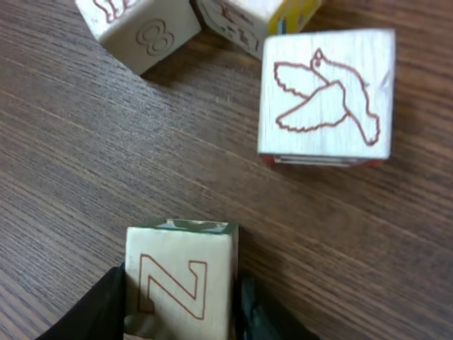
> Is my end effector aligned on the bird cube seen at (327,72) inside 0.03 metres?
no
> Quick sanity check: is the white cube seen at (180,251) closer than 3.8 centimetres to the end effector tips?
yes
